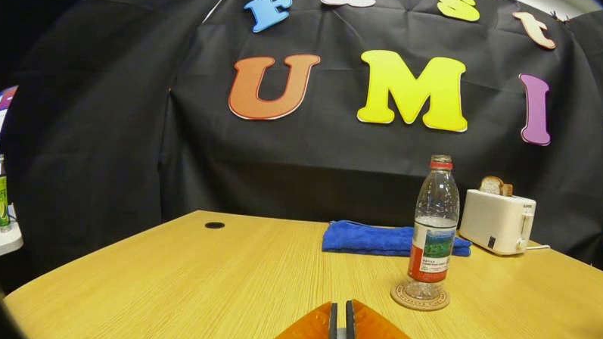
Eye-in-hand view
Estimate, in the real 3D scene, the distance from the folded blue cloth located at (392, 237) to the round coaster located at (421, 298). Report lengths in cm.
Taking depth into account, the folded blue cloth located at (392, 237) and the round coaster located at (421, 298) are 22.4 cm apart.
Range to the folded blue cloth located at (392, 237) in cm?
The picture puts the folded blue cloth located at (392, 237) at a depth of 47.1 cm.
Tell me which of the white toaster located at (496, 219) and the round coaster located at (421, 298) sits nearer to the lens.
The nearer to the camera, of the white toaster located at (496, 219) and the round coaster located at (421, 298), is the round coaster.
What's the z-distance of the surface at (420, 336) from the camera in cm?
The z-distance from the camera to the surface at (420, 336) is 17.4 cm.
